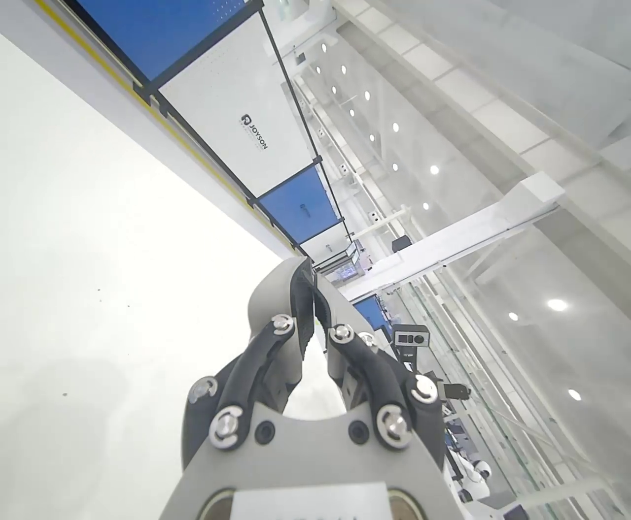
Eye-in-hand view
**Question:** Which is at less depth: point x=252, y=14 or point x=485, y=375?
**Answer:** Between point x=252, y=14 and point x=485, y=375, the lens is nearest to point x=252, y=14.

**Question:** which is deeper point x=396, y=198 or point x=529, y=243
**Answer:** Depth comparison of point x=396, y=198 and point x=529, y=243: the farther is point x=396, y=198.

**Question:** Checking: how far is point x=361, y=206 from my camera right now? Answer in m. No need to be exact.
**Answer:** The camera depth at point x=361, y=206 is 5.1m.

